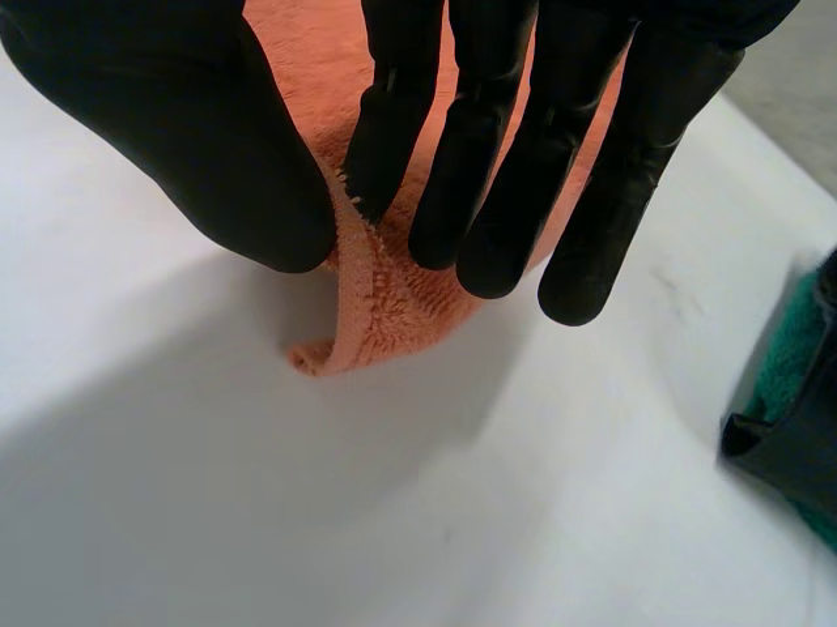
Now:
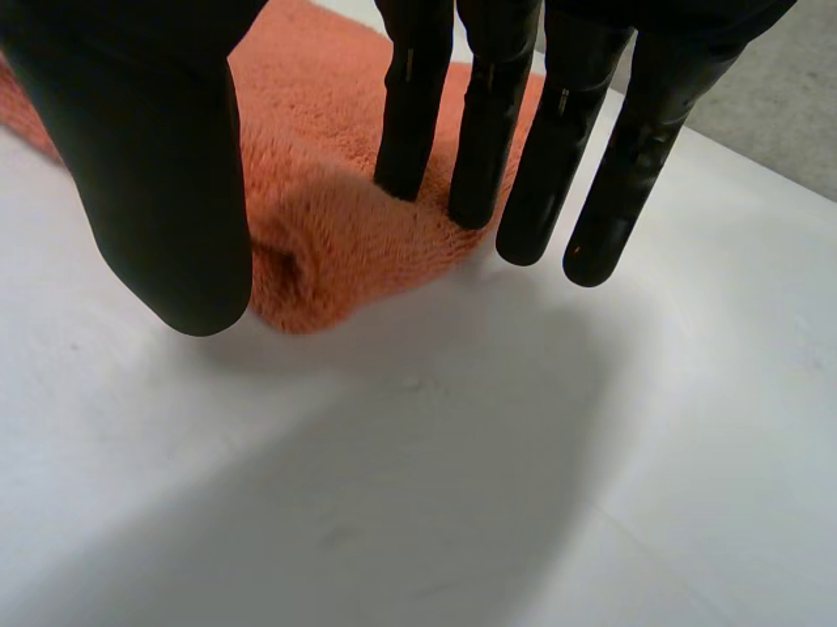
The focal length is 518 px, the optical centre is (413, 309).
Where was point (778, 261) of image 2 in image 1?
hidden
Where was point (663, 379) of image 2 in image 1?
hidden
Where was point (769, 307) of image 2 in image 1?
hidden
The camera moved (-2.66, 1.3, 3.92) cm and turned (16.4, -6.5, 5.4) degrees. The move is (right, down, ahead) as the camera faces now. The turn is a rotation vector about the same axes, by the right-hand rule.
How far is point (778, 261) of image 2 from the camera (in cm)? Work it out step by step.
Same point in image 1: hidden, so can't triangulate
Depth ≈ 28.7 cm
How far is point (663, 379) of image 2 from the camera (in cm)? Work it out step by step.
Same point in image 1: hidden, so can't triangulate
Depth ≈ 16.4 cm
